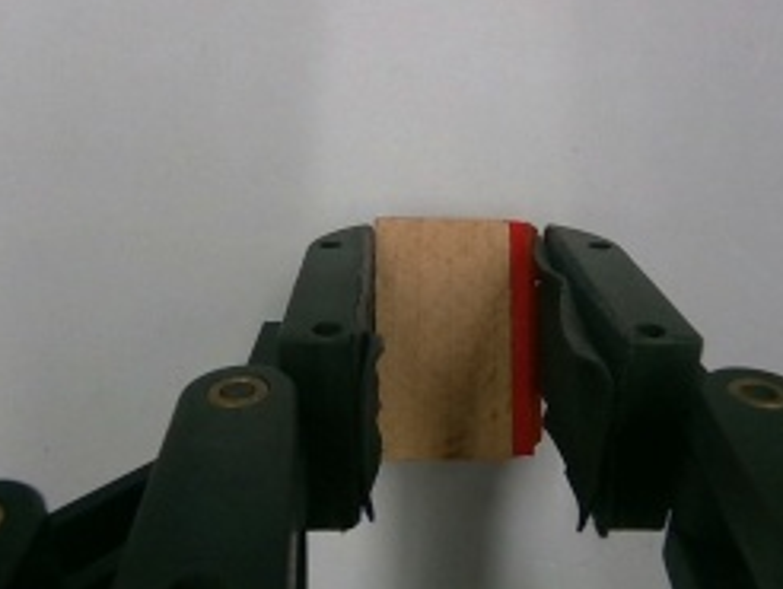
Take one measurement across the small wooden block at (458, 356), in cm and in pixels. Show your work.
True span ≈ 3.4 cm
Edge pixels: (456, 216), (460, 458)
Span in pixels = √((460 - 456)² + (458 - 216)²) = 242 px
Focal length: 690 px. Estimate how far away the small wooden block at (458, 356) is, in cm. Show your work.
Depth = focal length · true span / span in pixels = 690 · 3.4 / 242 = 9.7 cm
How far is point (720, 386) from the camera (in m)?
0.075
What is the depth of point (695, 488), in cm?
7.5
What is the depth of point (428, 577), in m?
0.116
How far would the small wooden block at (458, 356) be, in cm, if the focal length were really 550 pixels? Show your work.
Depth = focal length · true span / span in pixels = 550 · 3.4 / 242 = 7.7 cm
